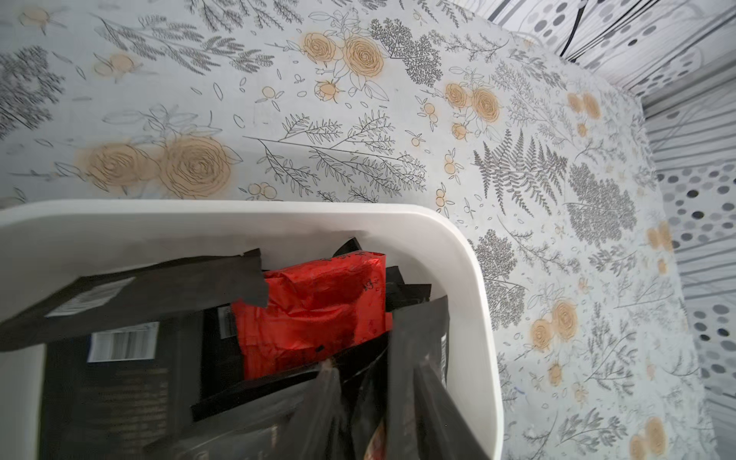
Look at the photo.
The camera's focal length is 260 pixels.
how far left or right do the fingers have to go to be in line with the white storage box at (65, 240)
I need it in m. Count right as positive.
-0.127

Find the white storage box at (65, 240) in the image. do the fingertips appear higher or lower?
lower

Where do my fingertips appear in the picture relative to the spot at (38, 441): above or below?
above

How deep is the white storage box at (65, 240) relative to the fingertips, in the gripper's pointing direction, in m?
0.032

